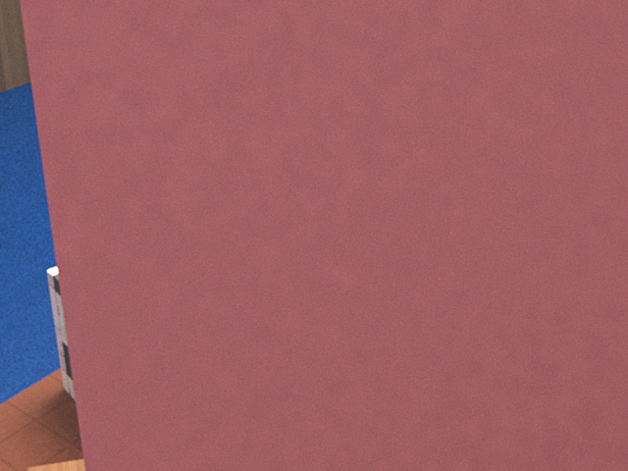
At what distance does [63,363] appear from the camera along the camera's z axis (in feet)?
2.639

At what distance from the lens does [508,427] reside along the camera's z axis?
30.6cm

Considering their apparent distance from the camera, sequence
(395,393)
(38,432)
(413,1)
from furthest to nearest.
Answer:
(38,432)
(395,393)
(413,1)

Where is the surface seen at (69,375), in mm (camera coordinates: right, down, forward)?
(-209, 120, 801)

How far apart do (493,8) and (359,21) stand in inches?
1.40

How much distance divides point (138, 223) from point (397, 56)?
106 millimetres

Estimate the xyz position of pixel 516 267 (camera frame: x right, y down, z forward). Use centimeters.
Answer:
(5.9, 0.9, 27.8)

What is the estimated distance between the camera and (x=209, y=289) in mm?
315

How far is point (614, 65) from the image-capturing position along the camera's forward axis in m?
0.244

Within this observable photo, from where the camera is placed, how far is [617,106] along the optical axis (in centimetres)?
24.8

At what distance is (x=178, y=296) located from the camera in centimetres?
32.0

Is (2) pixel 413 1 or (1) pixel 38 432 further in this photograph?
(1) pixel 38 432

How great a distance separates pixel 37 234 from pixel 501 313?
2698mm

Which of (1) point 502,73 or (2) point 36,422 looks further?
(2) point 36,422

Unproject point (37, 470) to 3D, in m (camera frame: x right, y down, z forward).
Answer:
(-0.196, 0.167, 0.665)

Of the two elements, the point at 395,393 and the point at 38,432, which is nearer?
the point at 395,393

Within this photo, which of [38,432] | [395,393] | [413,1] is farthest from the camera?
[38,432]

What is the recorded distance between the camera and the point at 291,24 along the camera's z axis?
0.864ft

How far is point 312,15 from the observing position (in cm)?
26.0

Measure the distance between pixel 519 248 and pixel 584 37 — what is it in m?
0.064

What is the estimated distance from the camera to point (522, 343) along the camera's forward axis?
290 mm

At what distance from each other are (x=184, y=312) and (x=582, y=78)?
0.497 ft

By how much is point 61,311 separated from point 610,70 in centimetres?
60.3
